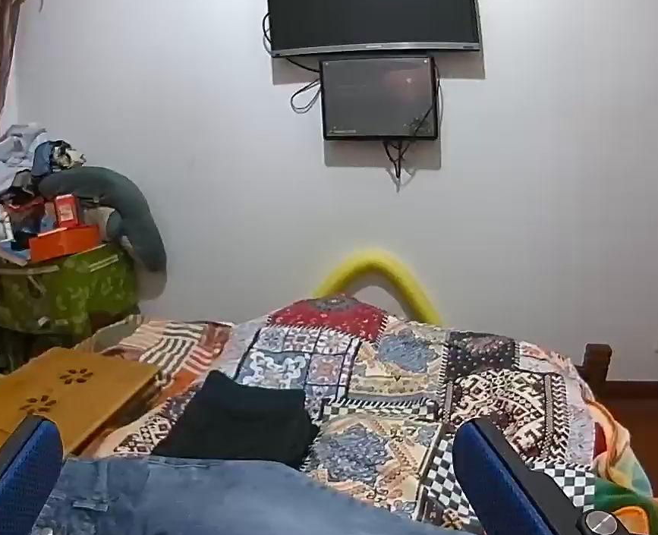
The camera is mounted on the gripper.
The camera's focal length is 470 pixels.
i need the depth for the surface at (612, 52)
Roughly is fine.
4 ft

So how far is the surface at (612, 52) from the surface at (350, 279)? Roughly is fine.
4 ft

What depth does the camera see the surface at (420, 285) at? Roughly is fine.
6 ft

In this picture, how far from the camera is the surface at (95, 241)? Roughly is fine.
5 ft

